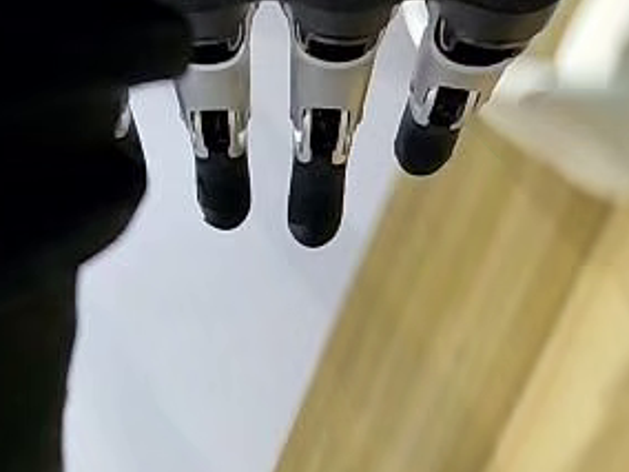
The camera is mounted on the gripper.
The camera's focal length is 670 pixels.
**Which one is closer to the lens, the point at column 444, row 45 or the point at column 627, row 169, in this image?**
point at column 444, row 45

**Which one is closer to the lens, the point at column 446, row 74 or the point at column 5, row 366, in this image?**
point at column 5, row 366

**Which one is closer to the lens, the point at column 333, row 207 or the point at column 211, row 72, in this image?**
point at column 211, row 72

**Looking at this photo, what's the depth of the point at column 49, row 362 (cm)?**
5.7

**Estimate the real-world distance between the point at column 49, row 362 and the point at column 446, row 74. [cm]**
9.2

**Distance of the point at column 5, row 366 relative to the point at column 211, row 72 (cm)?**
8.5

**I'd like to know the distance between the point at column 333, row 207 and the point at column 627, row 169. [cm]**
9.0

